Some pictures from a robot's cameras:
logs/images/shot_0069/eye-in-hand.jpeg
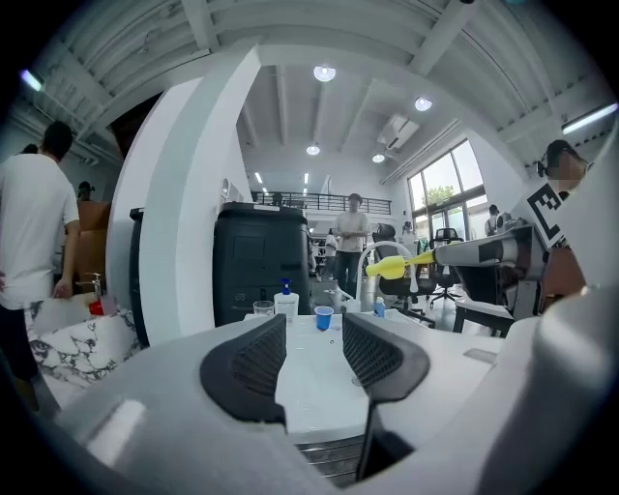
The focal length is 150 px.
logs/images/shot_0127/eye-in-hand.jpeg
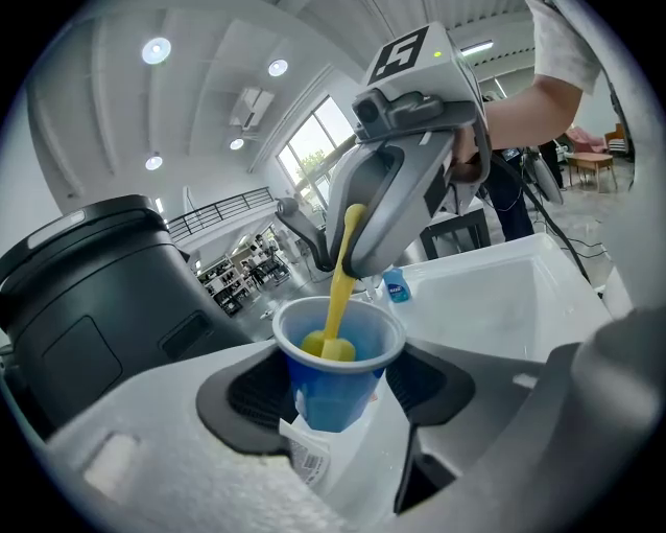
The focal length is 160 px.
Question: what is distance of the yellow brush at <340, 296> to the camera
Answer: The yellow brush at <340, 296> lies at roughly 0.10 meters from the camera.

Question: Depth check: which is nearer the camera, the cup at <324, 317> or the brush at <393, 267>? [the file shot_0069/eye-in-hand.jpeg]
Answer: When the cup at <324, 317> and the brush at <393, 267> are compared by distance to the camera, the closer is the brush.

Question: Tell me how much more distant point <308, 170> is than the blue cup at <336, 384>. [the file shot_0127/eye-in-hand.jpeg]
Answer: From the camera, point <308, 170> is more distant than the blue cup at <336, 384> by 4.97 meters.

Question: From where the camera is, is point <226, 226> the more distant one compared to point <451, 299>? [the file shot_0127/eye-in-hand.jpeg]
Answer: Yes.

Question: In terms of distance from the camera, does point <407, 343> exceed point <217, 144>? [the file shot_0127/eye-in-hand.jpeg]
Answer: No.

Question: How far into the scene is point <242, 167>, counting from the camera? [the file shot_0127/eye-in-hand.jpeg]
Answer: The depth of point <242, 167> is 4.87 meters.

